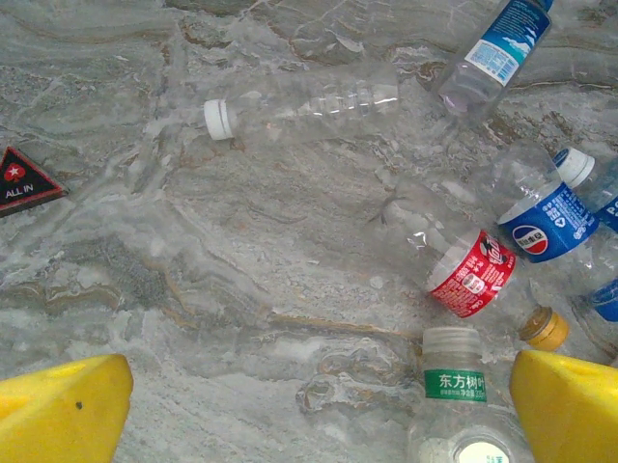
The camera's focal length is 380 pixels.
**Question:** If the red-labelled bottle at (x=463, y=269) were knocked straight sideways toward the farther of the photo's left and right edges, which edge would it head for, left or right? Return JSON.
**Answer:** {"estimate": "left"}

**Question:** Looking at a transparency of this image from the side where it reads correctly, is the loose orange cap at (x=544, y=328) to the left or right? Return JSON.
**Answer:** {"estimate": "right"}

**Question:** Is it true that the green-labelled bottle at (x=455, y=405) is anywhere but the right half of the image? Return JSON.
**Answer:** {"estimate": "no"}

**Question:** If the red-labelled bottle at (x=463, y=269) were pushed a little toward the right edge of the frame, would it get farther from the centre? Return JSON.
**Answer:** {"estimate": "yes"}

